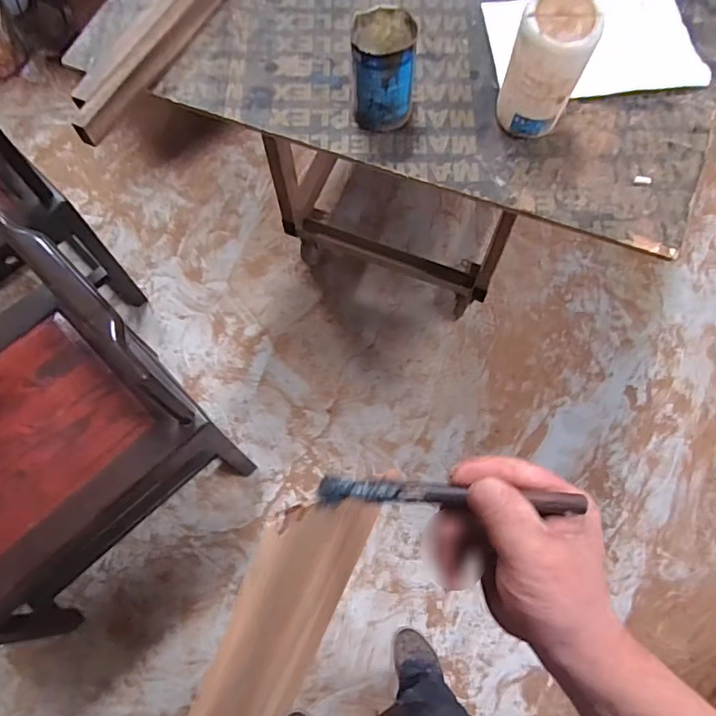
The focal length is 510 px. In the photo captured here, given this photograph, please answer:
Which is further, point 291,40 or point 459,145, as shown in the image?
point 291,40

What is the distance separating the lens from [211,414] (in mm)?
1398

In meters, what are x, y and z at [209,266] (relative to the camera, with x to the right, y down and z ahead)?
(-0.448, -0.266, 1.589)

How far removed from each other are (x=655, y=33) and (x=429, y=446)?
3.034ft

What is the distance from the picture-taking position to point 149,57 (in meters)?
0.790

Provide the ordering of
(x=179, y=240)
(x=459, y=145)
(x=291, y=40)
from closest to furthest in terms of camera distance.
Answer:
(x=459, y=145)
(x=291, y=40)
(x=179, y=240)

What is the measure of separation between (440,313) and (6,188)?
3.590ft

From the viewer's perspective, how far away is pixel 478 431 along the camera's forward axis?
1.355 meters

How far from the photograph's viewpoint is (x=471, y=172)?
70.9 cm

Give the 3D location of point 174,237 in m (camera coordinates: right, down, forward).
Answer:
(-0.562, -0.358, 1.624)

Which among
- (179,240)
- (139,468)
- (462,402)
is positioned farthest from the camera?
(179,240)

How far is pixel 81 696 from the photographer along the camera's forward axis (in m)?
1.096

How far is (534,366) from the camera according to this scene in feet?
4.648

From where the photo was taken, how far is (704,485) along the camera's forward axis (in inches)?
50.36

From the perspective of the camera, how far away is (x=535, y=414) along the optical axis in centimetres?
136.9

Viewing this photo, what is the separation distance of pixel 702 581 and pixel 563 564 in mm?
1304

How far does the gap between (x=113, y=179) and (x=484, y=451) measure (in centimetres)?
143.0

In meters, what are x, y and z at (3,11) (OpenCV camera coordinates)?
(-1.129, -1.090, 1.782)

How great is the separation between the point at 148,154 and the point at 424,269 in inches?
39.78

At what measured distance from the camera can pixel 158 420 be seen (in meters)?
0.954

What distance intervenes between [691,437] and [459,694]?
89.9 cm

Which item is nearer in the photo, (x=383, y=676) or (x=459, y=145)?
(x=459, y=145)
